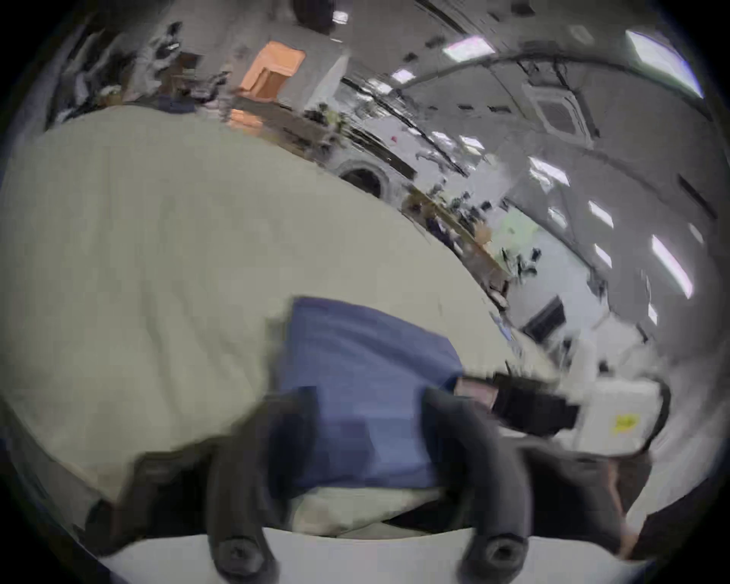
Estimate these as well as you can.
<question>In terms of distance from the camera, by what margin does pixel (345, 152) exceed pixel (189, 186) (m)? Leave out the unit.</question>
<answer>0.98</answer>
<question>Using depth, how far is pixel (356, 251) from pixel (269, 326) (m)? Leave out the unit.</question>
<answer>0.27</answer>
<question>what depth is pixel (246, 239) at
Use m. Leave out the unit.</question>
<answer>0.25</answer>
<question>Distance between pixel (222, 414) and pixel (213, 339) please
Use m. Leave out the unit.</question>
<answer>0.06</answer>
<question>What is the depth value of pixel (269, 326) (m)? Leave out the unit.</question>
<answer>0.19</answer>
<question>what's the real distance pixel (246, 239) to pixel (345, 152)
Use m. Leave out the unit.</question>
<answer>1.29</answer>
